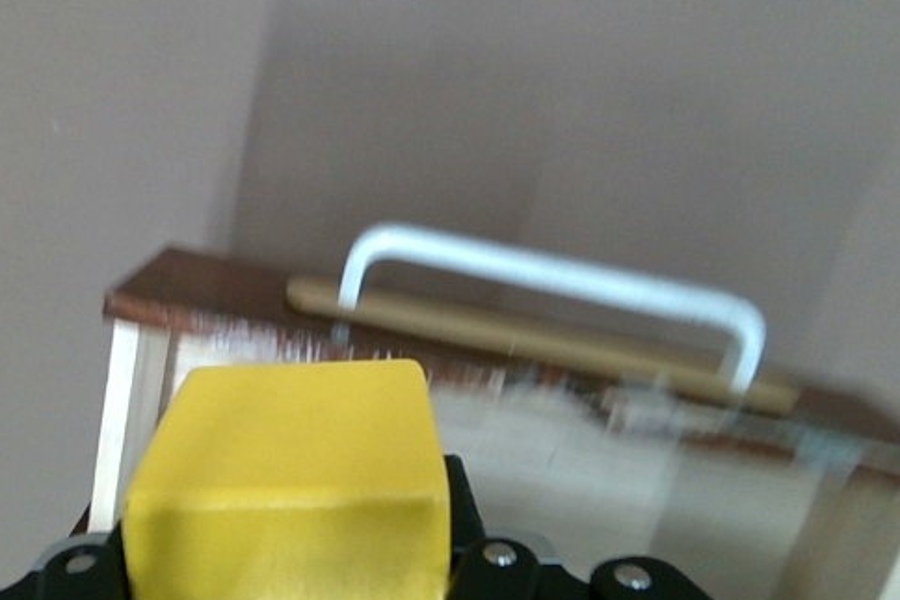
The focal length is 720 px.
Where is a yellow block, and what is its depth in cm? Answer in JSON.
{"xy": [287, 508], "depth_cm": 10.9}
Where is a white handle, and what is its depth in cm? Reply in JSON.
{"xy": [692, 303], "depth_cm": 27.9}
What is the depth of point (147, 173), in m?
0.422
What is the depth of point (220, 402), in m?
0.138
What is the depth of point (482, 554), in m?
0.114
